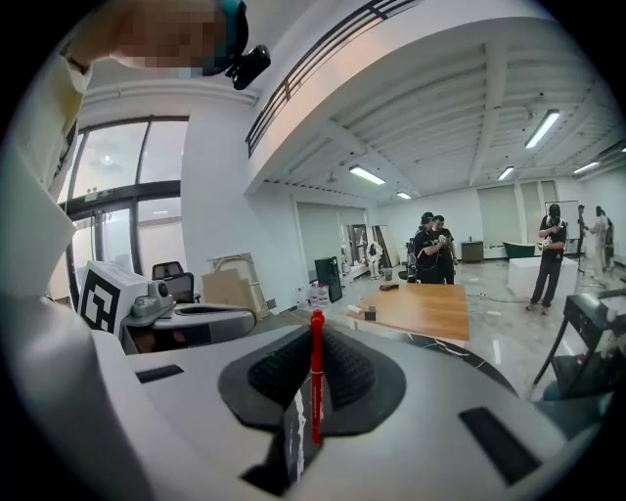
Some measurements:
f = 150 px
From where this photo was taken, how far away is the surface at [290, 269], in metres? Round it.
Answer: About 3.25 metres.
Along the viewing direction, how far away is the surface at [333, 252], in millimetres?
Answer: Maybe 4285 millimetres.
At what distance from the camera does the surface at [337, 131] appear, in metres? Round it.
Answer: It's 1.58 metres away.
